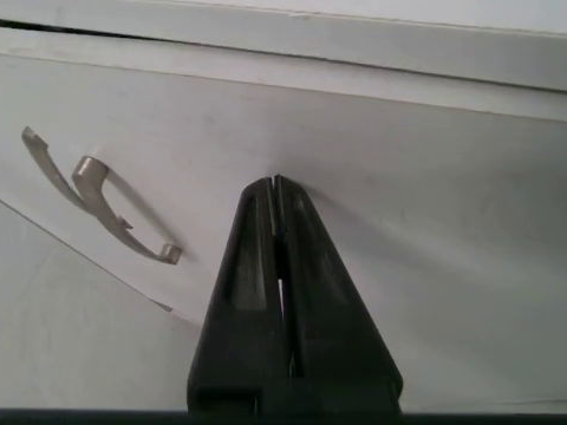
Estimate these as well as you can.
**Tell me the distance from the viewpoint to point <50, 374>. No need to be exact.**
~91 cm

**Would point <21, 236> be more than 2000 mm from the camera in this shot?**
no

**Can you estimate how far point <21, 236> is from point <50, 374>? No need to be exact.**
~47 cm

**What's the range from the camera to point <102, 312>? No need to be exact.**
~97 cm

